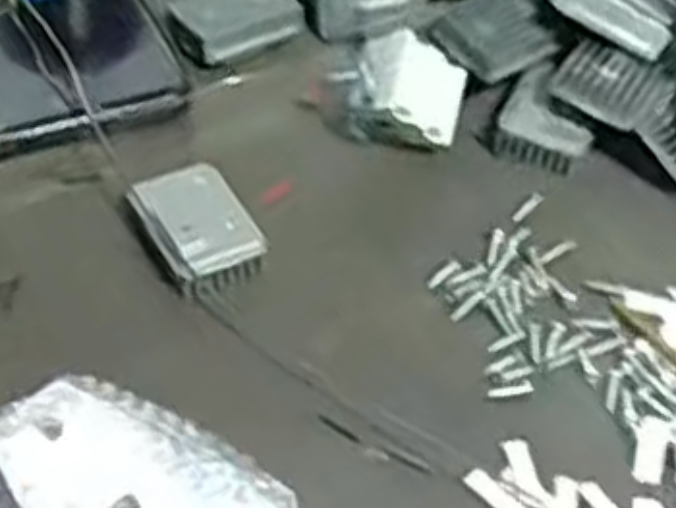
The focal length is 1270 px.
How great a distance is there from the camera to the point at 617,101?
46.6cm

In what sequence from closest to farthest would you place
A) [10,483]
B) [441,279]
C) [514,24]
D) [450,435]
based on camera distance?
[10,483] < [450,435] < [441,279] < [514,24]

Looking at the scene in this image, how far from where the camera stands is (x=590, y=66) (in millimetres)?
470

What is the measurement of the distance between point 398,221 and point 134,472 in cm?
14.4

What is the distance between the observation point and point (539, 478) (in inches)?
14.96

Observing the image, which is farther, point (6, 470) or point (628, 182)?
point (628, 182)

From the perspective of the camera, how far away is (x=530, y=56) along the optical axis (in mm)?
484

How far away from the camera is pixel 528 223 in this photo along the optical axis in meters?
0.45

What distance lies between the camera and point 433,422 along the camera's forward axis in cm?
39.1

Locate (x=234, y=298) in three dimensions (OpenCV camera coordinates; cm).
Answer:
(-3.4, 1.5, 41.6)

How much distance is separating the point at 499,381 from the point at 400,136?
0.344ft

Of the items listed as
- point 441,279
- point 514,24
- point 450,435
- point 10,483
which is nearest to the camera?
point 10,483

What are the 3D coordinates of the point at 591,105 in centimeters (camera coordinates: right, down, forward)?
(9.1, -5.4, 46.1)

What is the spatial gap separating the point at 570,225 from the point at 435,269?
55 mm

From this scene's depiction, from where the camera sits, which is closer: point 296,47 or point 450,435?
point 450,435

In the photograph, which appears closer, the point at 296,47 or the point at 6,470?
the point at 6,470

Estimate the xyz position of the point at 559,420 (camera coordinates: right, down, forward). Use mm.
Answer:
(68, 51, 397)

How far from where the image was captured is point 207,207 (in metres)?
0.42

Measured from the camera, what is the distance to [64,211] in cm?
43.0

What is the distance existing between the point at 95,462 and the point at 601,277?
7.41 inches

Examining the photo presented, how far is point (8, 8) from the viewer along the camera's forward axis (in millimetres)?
482

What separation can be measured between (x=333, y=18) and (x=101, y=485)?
0.23 m
